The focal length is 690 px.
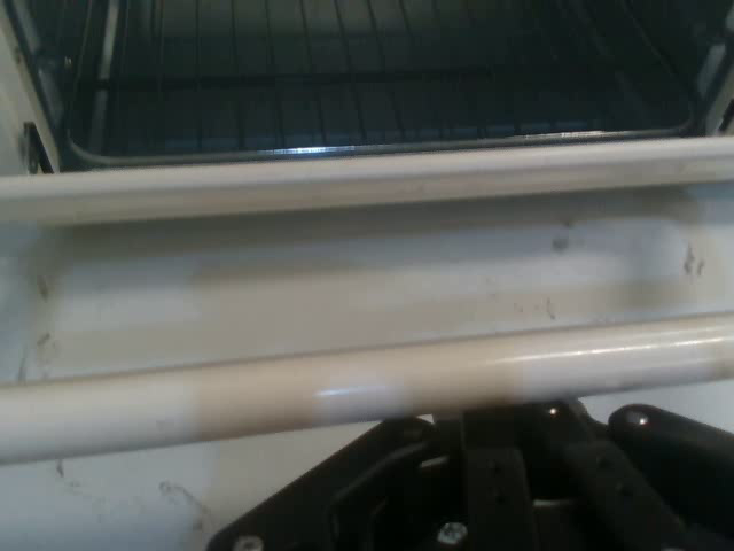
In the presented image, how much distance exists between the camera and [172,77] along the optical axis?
1.635 ft

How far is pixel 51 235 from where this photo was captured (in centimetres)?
40.5

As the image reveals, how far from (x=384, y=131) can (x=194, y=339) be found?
0.658 feet

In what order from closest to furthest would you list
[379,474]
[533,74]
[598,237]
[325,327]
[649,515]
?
1. [649,515]
2. [379,474]
3. [325,327]
4. [598,237]
5. [533,74]

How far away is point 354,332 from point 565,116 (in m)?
0.239

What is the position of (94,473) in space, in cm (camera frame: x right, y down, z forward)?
(-12.7, 9.3, 32.6)

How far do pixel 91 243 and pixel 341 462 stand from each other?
32.5 centimetres

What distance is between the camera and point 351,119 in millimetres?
484

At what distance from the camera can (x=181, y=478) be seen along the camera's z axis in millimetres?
328

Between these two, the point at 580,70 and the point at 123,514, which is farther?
the point at 580,70

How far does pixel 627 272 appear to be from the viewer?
1.383 feet

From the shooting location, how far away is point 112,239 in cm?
40.7

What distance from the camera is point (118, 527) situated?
31.2cm

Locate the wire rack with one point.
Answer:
(379, 68)

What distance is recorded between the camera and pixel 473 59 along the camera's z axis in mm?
536

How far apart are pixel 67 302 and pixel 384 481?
0.306 m

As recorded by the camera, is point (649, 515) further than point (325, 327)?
No

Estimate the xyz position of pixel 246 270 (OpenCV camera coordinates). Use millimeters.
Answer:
(-70, -2, 401)

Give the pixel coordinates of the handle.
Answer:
(345, 395)
